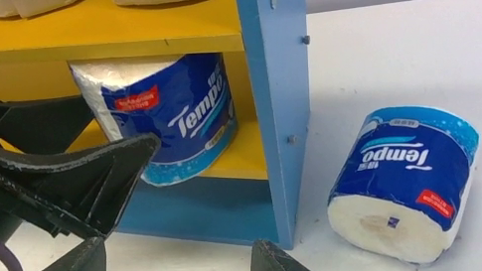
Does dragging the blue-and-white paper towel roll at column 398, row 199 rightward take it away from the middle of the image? yes
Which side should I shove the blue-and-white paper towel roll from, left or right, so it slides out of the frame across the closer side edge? left
